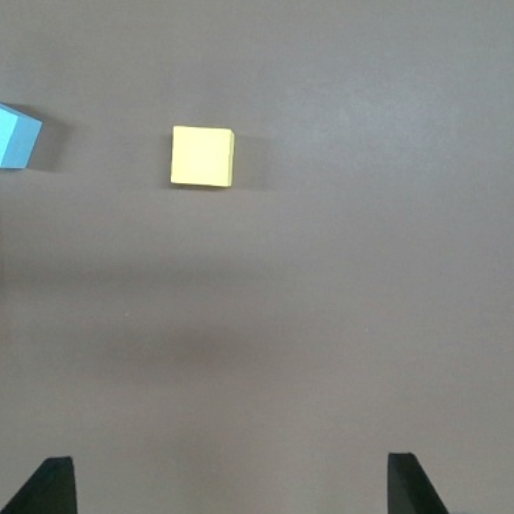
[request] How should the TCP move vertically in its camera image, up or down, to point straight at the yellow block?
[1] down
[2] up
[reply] 2
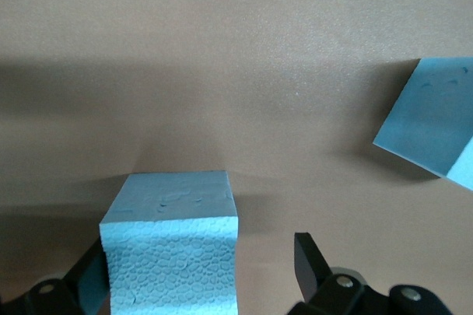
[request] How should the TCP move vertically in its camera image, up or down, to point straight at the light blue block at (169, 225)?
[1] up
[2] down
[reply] 1
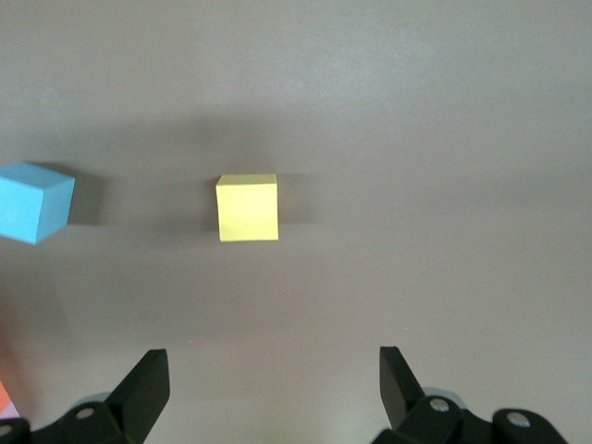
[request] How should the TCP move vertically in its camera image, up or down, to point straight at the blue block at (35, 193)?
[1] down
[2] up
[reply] 2
